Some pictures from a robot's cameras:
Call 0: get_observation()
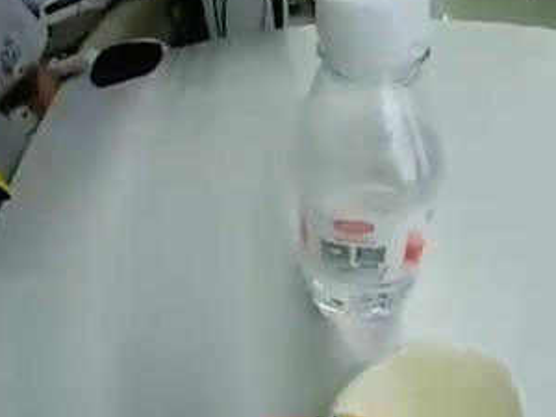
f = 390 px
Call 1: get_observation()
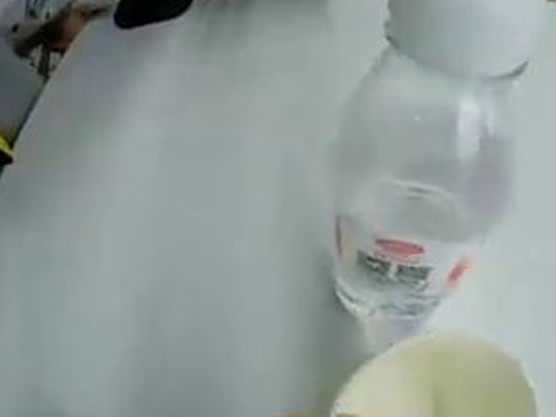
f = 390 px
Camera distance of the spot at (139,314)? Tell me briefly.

Somewhere near 219 mm.

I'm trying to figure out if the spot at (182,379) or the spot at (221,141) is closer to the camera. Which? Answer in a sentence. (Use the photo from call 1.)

The spot at (182,379) is closer to the camera.

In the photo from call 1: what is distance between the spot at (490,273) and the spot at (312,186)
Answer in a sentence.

It comes to 124 mm.

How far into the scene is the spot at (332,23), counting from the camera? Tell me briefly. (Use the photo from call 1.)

352 mm.

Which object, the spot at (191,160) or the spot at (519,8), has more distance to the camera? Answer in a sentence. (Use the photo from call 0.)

The spot at (519,8) is the more distant one.

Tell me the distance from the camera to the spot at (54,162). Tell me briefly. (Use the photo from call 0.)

363 mm from the camera.

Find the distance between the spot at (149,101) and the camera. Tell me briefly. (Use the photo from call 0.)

Maybe 400 mm.

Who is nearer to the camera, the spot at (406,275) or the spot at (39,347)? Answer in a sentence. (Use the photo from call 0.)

The nearer one is the spot at (406,275).

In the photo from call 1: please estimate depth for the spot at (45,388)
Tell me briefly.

Somewhere near 200 mm.

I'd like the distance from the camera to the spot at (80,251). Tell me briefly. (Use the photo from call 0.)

281 mm.

